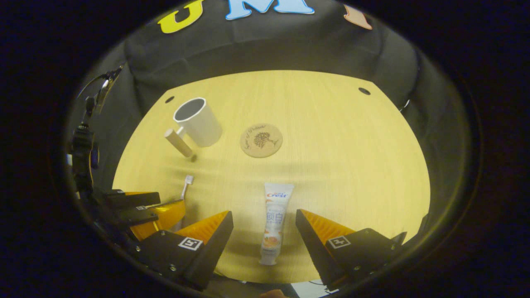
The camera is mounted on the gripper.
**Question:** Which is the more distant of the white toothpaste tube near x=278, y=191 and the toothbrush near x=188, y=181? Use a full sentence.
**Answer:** As for the white toothpaste tube near x=278, y=191 and the toothbrush near x=188, y=181, the farther away is the toothbrush.

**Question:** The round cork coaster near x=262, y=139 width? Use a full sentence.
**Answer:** The width of the round cork coaster near x=262, y=139 is 85 mm.

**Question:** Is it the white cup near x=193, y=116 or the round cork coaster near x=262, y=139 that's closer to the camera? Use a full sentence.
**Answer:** Of the white cup near x=193, y=116 and the round cork coaster near x=262, y=139, the one in front from the camera's view is the white cup.

